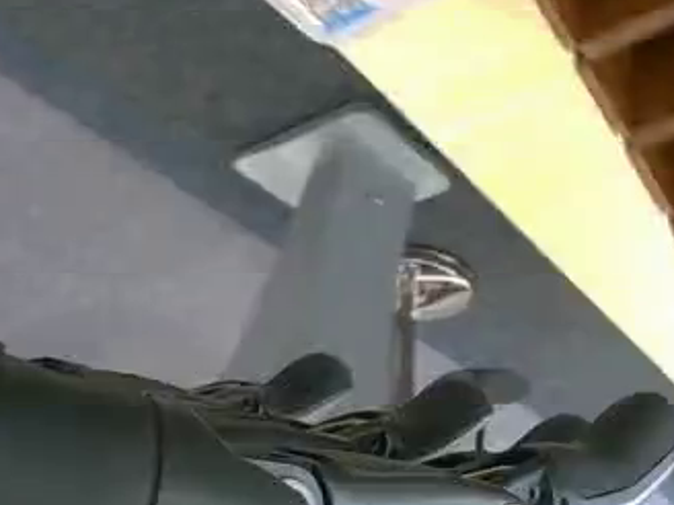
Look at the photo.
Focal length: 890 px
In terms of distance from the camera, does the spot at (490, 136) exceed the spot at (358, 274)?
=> Nope
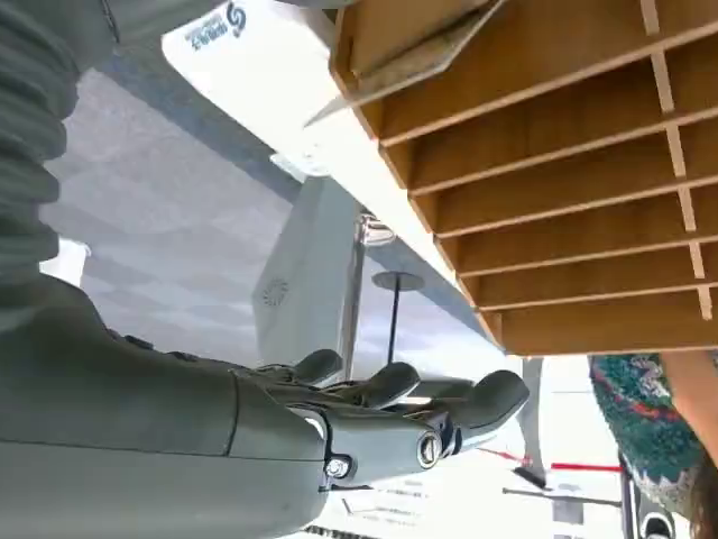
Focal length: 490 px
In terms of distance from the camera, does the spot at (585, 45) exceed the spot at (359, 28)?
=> Nope
